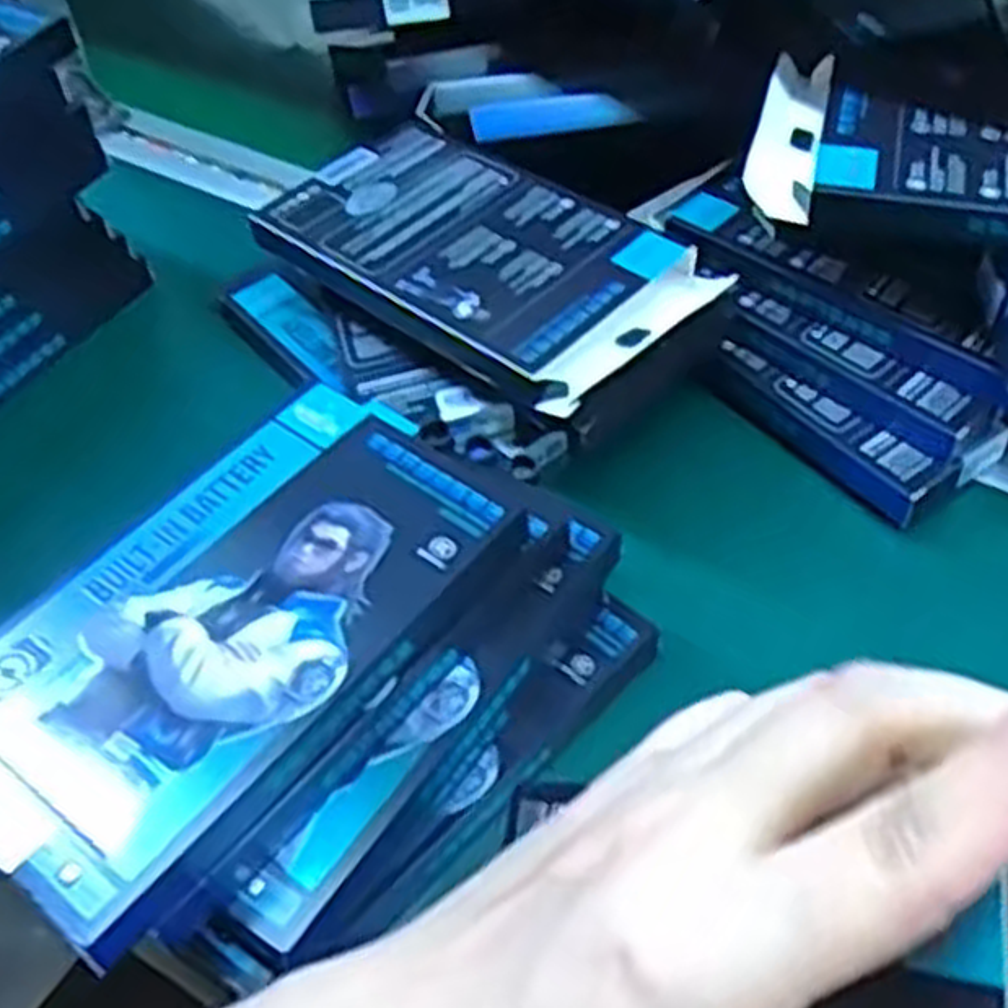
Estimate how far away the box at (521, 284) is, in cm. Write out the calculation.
Opposite edges: (334, 161), (678, 373)
Real span: about 16.4 cm
Span in pixels = sqrt((678 - 334)^2 + (373 - 161)^2) = 404 px
Focal length: about 1210 px
Distance = focal length * real span / span in pixels = 1210 * 16.4 / 404 = 49.1 cm
